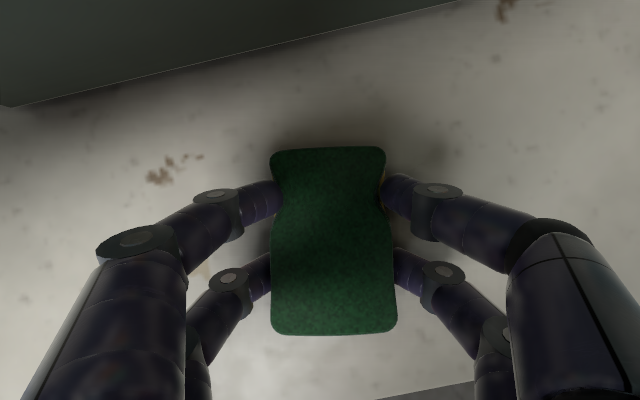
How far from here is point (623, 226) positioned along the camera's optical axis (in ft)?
0.540

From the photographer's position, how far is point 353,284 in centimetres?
13.8

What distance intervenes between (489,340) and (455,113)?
12.8 centimetres

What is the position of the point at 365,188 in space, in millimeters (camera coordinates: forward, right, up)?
(139, 23, 6)

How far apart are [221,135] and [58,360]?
0.146 m

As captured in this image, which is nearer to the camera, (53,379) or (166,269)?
(53,379)

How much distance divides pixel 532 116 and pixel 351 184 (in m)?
0.124

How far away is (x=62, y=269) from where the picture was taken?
177mm

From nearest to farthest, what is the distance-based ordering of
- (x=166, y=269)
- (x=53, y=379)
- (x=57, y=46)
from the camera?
(x=53, y=379) → (x=166, y=269) → (x=57, y=46)

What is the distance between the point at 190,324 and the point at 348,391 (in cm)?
11.4

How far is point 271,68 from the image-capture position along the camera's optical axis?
17.4 cm

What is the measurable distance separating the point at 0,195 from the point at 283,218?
19.4 centimetres

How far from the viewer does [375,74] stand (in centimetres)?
17.1

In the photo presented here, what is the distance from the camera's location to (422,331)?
6.62 inches

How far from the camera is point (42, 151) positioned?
0.179 m

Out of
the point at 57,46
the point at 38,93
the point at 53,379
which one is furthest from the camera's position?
the point at 38,93

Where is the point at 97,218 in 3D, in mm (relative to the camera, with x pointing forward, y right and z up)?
(177, -143, -12)

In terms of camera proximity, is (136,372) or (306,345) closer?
(136,372)

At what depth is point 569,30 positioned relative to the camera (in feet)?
0.549

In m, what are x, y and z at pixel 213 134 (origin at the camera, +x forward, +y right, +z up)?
(0.175, -0.067, 0.041)

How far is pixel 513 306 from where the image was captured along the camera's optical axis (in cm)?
6.2

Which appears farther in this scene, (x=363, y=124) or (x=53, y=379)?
(x=363, y=124)

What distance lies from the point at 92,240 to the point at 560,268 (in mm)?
230
